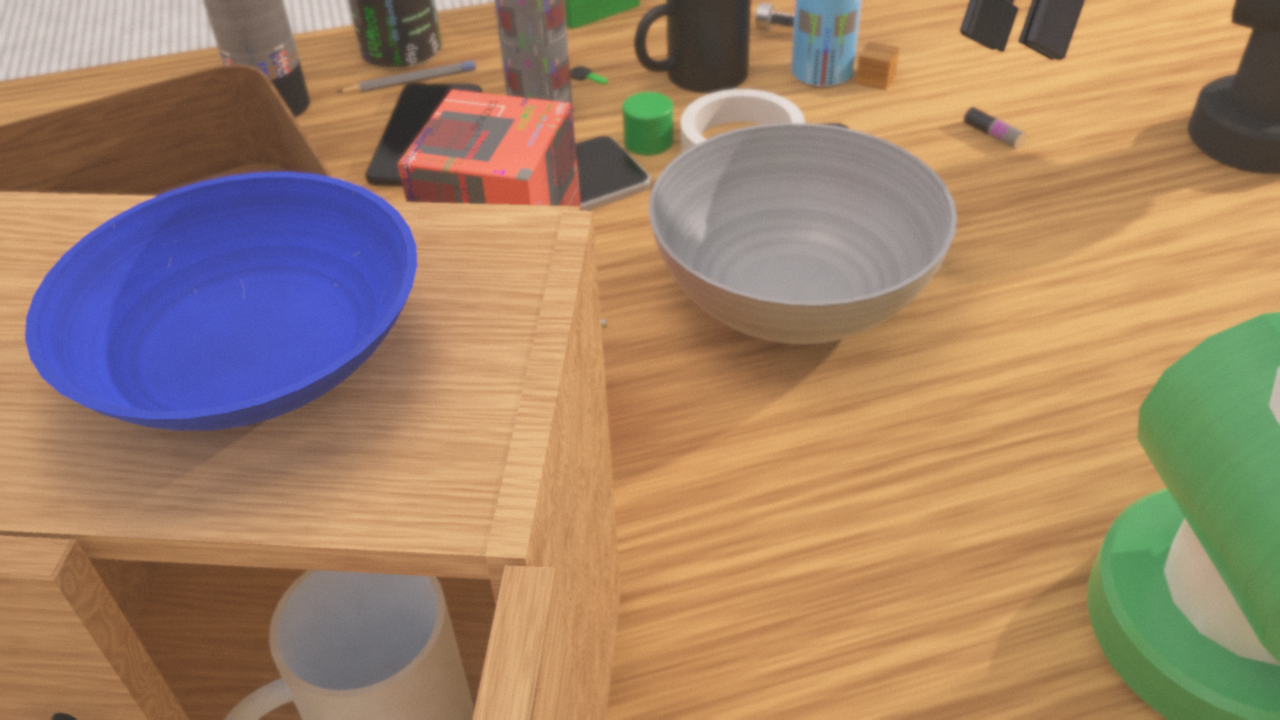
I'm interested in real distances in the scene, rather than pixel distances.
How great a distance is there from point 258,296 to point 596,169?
0.497 m

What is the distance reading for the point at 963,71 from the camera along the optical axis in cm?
95.8

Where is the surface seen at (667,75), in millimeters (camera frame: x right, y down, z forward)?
(24, -247, 969)

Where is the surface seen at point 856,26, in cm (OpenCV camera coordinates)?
(17.7, -27.3, 91.5)

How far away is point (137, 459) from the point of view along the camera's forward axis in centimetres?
33.6

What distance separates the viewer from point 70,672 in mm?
342

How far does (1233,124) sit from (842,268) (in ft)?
1.067

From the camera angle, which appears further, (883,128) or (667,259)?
(883,128)

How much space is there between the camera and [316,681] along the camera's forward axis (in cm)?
50.6

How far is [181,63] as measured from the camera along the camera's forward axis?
1011 millimetres

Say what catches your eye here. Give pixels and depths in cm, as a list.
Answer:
- cylinder [648,123]: 85.8 cm
- block [877,65]: 92.8 cm

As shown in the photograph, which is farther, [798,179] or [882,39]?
[882,39]

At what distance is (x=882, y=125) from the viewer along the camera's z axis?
0.901m

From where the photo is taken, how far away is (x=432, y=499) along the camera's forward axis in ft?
1.055

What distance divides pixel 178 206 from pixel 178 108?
501 mm

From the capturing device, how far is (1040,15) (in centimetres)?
35.8

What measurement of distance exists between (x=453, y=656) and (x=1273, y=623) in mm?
332

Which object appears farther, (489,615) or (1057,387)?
(1057,387)
